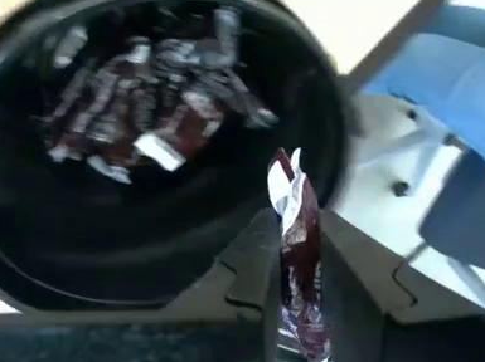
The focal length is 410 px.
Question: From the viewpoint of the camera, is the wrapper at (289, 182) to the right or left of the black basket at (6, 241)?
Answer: right

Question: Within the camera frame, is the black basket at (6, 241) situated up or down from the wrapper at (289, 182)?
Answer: down

